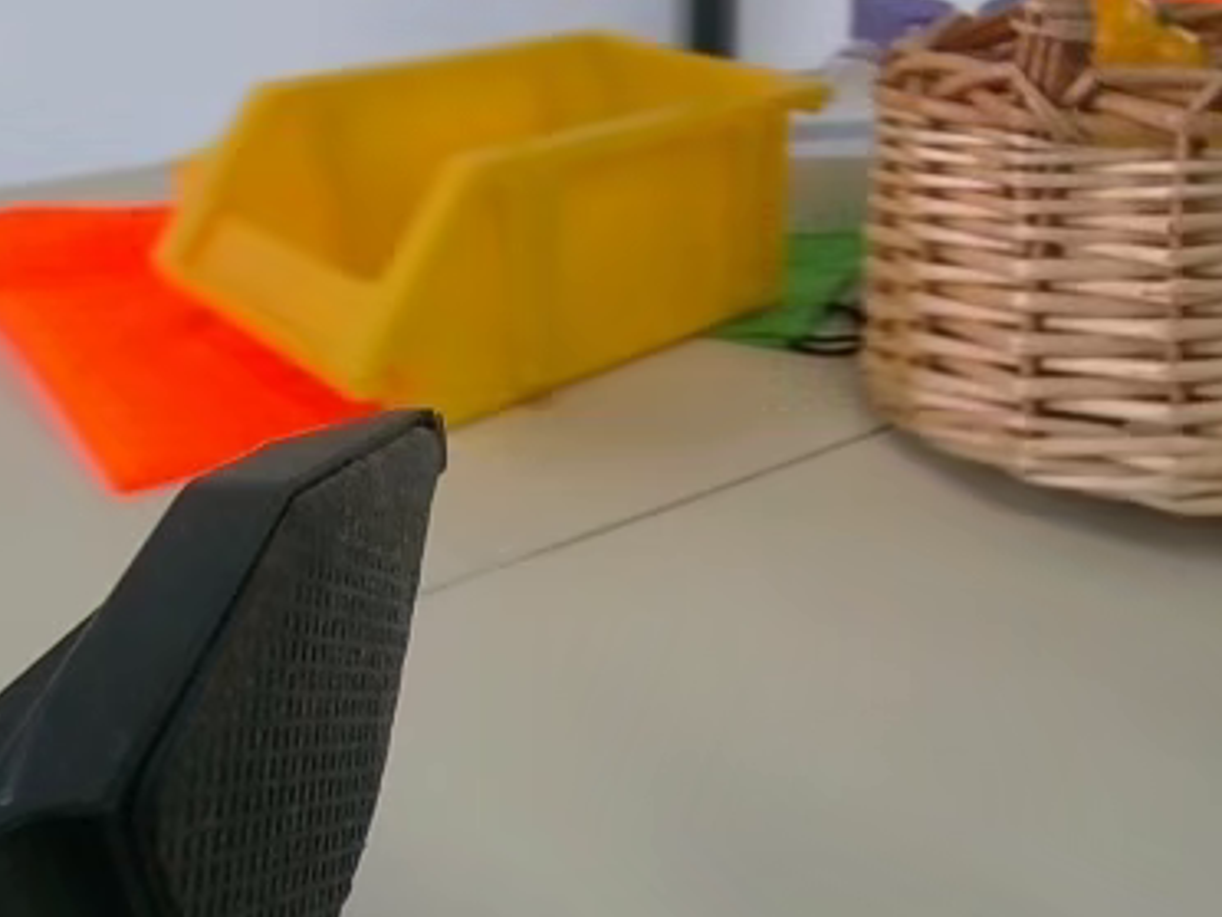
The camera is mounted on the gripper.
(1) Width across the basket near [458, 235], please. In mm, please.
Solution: 189 mm
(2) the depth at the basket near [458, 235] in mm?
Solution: 339 mm
